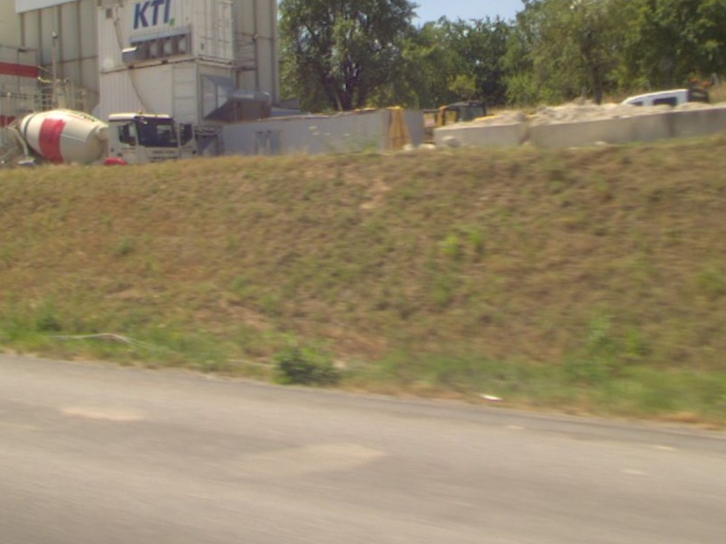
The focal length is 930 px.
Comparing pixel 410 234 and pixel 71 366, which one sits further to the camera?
pixel 410 234

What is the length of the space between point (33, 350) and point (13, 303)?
7.36 feet

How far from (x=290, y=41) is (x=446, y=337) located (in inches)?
1765

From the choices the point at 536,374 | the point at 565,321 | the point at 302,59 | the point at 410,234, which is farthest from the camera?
the point at 302,59

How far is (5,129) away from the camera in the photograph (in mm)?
46438

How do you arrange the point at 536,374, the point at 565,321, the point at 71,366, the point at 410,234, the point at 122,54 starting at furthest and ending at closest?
the point at 122,54, the point at 410,234, the point at 565,321, the point at 536,374, the point at 71,366

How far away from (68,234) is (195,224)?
2.51 metres

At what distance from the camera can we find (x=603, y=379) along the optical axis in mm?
9409

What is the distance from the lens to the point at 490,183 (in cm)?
1430

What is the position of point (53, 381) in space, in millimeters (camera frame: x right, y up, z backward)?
(-2874, -976, -8594)

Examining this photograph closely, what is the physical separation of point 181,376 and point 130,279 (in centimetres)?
594

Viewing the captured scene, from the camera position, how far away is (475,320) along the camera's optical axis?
11.8 m

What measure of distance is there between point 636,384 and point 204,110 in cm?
3212

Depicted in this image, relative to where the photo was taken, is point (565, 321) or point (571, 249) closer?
point (565, 321)

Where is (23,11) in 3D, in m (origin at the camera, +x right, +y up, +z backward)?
(-18.96, 13.95, -50.35)

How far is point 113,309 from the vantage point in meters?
13.8

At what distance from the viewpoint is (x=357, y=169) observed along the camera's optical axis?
1551 cm

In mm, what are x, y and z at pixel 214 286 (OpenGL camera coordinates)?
(-2239, -200, -13893)

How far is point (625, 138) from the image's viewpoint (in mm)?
16533

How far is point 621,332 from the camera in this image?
35.4 feet

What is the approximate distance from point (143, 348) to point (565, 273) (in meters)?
5.37

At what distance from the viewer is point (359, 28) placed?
4779 centimetres

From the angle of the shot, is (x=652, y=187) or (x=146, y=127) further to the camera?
(x=146, y=127)
